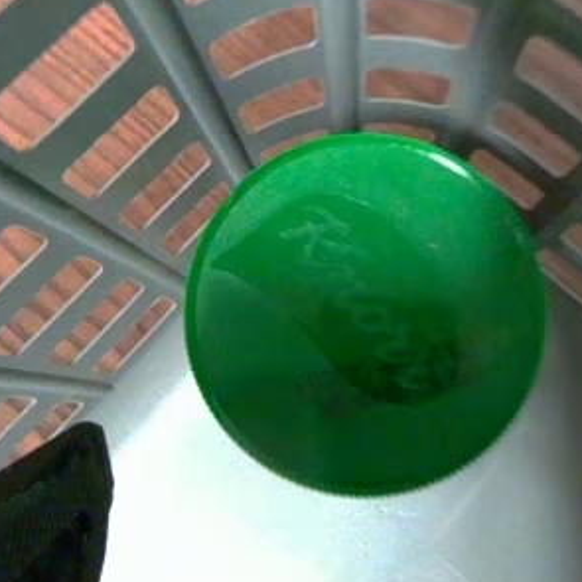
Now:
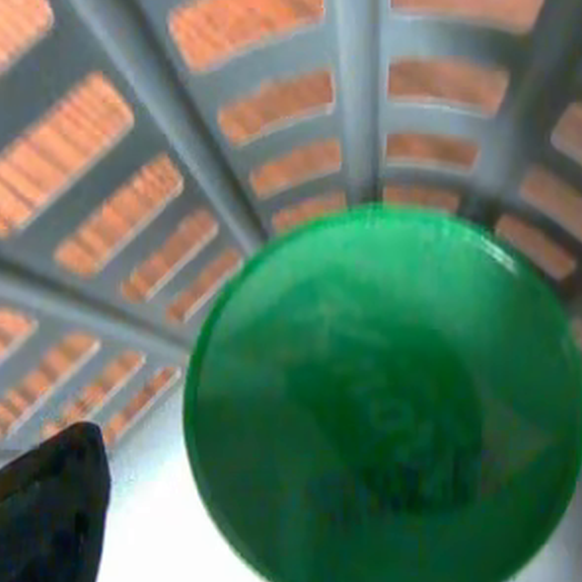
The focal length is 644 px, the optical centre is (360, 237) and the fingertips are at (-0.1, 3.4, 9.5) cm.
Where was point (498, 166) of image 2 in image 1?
[469, 100]
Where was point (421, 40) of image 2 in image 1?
out of view
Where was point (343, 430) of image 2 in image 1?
[328, 333]
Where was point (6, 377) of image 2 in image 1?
[23, 292]
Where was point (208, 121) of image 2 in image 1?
[201, 53]
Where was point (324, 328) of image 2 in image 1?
[310, 243]
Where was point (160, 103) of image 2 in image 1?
[159, 34]
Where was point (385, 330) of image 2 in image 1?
[366, 244]
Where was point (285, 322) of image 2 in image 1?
[273, 238]
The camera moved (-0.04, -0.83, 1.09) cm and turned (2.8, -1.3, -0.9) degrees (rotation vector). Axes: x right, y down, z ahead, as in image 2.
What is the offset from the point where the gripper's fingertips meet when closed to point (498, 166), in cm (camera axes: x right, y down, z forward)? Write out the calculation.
Match in image 1: (469, 100)
Lens distortion: small
With the camera's turn undone = (469, 100) rotated by (-2.8, 1.3, 0.9) degrees = (485, 134)
Shift in y = 134 − 166 = -32 px
Pixels from centre = 134 − 237 = -103 px
Depth = (focal length × move down − pixels from centre × move ahead) / shift = (644 × (-0.83) − (-103) × 1.09) / (-32) = (-534.52 − (-112.27)) / (-32) = -422.25 / (-32) = 13.2 cm
Right of the camera = (x − centre x) × depth / focal length = (498 − 360) × 13.2 / 644 = 2.8 cm
Down from the camera = (y − centre y) × depth / focal length = (166 − 237) × 13.2 / 644 = -1.5 cm
Offset = (right, down, depth) − fingertips = (2.8, -1.5, 13.2) − (-0.1, 3.4, 9.5) = (2.9, -4.9, 3.7) cm
If I closed now, would that point be between the fingertips? no
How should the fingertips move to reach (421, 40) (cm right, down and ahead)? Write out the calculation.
Match in image 1: out of view, so can't triangulate
Depth by eye ≈ 9.4 cm
Right of the camera = (x − centre x) × depth / focal length = (421 − 360) × 9.4 / 644 = 0.9 cm
Down from the camera = (y − centre y) × depth / focal length = (40 − 237) × 9.4 / 644 = -2.9 cm
Offset = (right, down, depth) − fingertips = (0.9, -2.9, 9.4) − (-0.1, 3.4, 9.5) = (1.0, -6.3, -0.1) cm
If I closed now, would that point be between the fingertips? no
